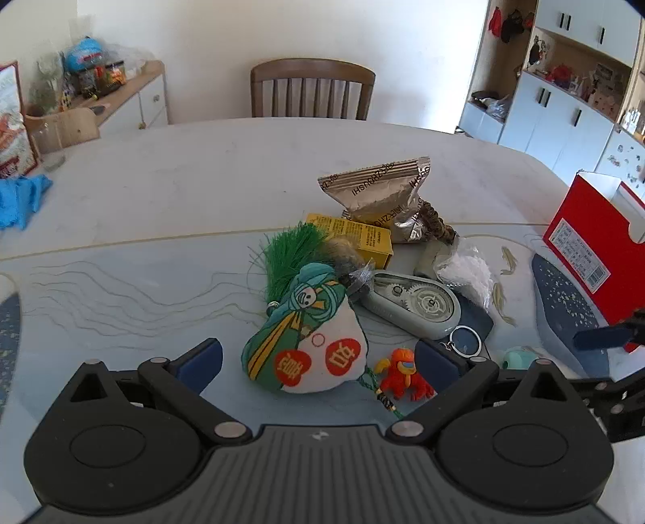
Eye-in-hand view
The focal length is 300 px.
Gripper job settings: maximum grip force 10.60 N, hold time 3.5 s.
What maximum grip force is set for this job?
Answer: The maximum grip force is set to 10.60 N.
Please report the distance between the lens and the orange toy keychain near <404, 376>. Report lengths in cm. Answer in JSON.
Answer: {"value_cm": 17.6}
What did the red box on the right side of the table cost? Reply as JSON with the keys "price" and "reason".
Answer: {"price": null, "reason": "The photo does not show what the box cost."}
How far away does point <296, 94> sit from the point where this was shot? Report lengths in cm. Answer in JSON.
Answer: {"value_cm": 98.0}
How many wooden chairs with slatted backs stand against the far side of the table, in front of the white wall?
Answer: There is one slatted wooden chair there.
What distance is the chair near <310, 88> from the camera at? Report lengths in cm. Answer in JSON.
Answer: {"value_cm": 97.7}
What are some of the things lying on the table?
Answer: Green and white pouch, foil packet, yellow box, red box, small orange figure, blue cloth or glove.
